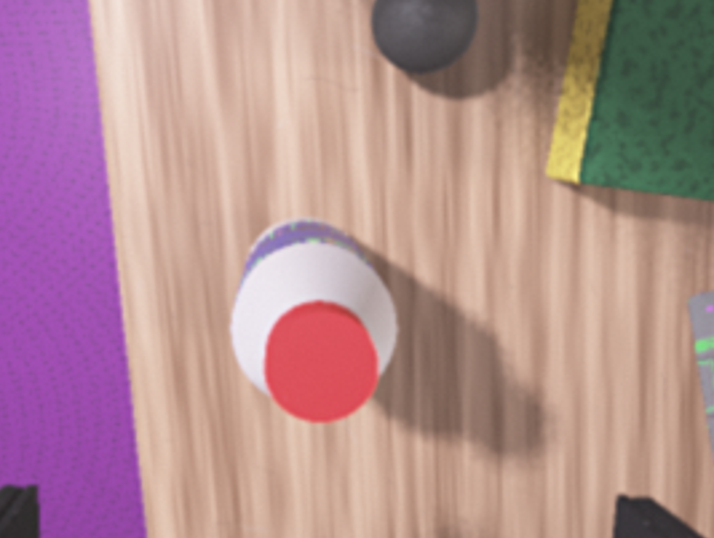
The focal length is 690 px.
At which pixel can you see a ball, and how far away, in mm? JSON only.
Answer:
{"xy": [423, 17], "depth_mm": 241}

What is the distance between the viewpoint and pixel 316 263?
0.205 meters

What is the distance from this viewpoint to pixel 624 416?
0.323 meters

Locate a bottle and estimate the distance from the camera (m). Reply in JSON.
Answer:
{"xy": [314, 335], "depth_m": 0.178}

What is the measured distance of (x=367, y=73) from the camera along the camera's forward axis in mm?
281

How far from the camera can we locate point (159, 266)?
0.287 metres

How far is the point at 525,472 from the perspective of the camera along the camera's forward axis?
1.061ft

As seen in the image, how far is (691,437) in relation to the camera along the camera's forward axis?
32.9 cm

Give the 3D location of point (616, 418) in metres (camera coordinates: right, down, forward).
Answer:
(0.114, 0.066, 0.323)

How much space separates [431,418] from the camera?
31.3 cm

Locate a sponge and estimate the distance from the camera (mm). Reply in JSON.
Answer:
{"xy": [669, 60], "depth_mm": 256}

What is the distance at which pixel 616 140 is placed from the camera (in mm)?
260
